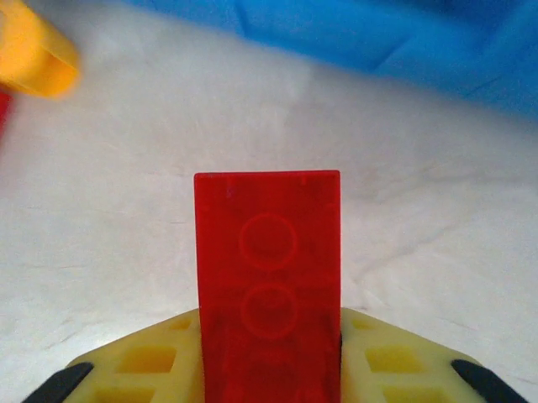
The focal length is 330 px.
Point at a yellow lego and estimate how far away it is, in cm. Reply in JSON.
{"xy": [38, 56], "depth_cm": 15.9}
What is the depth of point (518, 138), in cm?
18.1
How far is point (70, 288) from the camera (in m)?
0.191
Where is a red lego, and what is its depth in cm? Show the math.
Position in the image: (267, 226)
Edge pixels: (198, 289), (339, 286)
Size in pixels = √((339 - 198)² + (289 - 286)²) = 141 px
Actual size ≈ 2.9 cm
Depth = focal length · actual size / size in pixels = 330 · 2.9 / 141 = 6.8 cm
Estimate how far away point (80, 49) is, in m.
0.189
